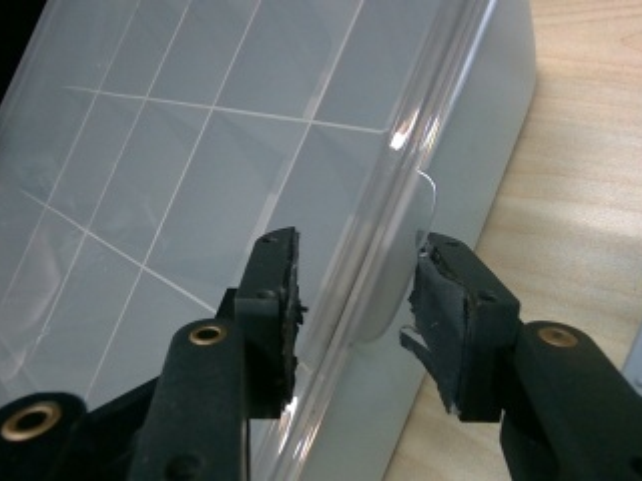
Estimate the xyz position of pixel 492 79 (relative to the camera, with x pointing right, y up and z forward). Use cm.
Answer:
(5.6, 5.3, 14.2)

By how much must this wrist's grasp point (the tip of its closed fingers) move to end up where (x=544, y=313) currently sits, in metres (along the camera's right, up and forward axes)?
(0.071, -0.020, 0.042)

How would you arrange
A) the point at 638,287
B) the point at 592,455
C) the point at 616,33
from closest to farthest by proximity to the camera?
the point at 592,455, the point at 638,287, the point at 616,33

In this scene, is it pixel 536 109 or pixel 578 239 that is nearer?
pixel 578 239

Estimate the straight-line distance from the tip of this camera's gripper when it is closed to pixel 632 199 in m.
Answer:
0.11

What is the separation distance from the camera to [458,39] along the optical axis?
107 millimetres

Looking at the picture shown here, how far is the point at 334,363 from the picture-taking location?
3.66 inches

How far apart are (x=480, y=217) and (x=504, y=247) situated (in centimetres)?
1.6

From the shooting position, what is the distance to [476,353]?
7.2cm

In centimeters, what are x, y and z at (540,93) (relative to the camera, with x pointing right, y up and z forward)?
(9.0, 6.1, 17.8)

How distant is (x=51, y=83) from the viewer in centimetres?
28.6

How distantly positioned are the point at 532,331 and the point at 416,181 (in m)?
0.04

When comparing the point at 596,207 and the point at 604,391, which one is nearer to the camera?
the point at 604,391

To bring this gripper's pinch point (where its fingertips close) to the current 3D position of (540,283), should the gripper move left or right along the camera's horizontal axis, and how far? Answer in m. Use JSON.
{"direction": "right", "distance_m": 0.071}

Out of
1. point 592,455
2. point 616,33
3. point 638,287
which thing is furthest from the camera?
point 616,33

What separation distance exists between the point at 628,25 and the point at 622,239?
8.6cm

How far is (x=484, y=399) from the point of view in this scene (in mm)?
73

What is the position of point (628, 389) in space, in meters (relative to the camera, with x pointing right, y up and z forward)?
(0.043, -0.021, 0.061)

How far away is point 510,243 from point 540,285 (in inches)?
0.76

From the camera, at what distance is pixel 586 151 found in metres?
0.16

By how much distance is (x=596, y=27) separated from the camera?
6.81 inches

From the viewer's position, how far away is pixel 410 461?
16.4cm

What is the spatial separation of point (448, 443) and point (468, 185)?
0.09 m

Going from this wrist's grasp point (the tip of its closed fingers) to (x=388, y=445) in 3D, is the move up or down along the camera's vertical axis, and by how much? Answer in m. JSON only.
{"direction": "down", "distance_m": 0.067}

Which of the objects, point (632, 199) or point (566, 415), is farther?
point (632, 199)

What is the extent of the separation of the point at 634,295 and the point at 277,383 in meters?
0.13

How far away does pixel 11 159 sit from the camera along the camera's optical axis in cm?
28.4
